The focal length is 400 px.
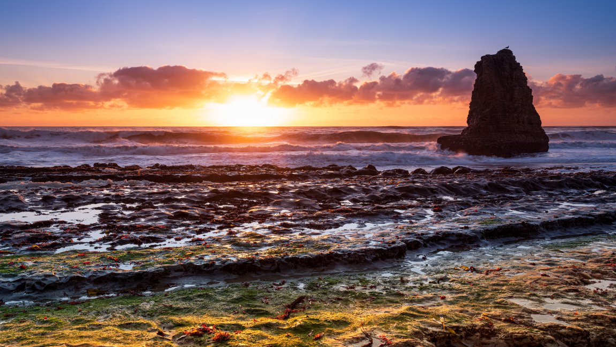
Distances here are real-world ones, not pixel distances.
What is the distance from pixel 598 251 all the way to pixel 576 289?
2.75m

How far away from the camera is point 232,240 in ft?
24.0

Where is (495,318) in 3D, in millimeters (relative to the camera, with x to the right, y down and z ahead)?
(1876, 1457, 4002)

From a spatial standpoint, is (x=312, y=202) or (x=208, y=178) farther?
(x=208, y=178)

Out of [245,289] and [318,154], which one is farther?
[318,154]

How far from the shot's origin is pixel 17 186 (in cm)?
1395

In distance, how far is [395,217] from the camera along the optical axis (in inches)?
386

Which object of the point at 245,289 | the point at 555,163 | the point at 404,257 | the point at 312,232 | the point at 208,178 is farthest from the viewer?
the point at 555,163

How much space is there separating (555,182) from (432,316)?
14489 mm

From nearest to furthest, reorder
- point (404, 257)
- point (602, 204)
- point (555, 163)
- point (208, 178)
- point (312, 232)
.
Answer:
point (404, 257) → point (312, 232) → point (602, 204) → point (208, 178) → point (555, 163)

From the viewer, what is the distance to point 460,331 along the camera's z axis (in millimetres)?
3754

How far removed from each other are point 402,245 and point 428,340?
3272 millimetres

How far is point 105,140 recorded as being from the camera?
5191 cm

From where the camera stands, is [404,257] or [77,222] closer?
[404,257]

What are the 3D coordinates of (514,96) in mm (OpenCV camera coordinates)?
(19838, -7406, 38244)

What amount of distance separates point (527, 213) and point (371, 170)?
38.4 feet

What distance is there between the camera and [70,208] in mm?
10476

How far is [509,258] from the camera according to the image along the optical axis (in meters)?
6.62

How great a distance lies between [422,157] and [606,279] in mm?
28909

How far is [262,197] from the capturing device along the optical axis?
12.4 metres

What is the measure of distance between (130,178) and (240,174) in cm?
467

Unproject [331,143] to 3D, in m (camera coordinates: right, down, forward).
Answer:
(3.16, -4.05, 53.85)

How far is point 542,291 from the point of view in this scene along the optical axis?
186 inches
